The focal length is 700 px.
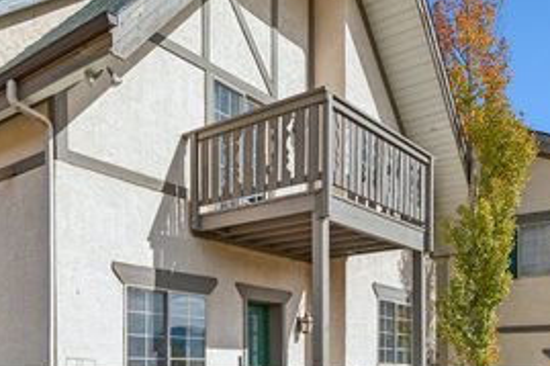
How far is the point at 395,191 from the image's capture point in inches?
397

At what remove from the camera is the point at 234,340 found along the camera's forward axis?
956 cm

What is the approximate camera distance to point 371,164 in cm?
942

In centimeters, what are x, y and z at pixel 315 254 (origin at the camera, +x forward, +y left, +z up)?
(806, -45, -83)

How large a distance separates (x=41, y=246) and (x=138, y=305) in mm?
1463

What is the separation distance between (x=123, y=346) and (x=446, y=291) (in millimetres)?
8794

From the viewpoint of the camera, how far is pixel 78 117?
7714mm

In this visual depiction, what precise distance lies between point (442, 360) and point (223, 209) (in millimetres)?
8928

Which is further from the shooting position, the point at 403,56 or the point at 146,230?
the point at 403,56

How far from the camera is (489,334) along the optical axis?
1439cm

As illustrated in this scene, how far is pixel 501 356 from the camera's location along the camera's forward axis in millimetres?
17286

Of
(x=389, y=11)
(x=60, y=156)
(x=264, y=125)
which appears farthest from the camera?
(x=389, y=11)

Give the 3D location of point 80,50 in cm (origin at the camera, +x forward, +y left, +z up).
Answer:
(677, 188, 127)

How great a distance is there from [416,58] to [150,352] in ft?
25.5

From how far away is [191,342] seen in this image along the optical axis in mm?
8820

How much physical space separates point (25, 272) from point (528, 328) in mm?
13145

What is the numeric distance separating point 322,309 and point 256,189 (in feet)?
5.49

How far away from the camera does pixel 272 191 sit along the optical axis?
846cm

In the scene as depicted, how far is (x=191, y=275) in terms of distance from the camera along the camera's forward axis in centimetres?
894

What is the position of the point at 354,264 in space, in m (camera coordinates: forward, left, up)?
(12.10, -1.33, -1.42)

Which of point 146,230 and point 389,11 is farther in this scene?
point 389,11

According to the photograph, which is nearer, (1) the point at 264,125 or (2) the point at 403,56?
(1) the point at 264,125

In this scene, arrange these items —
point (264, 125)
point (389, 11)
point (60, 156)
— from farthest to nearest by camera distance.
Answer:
point (389, 11), point (264, 125), point (60, 156)
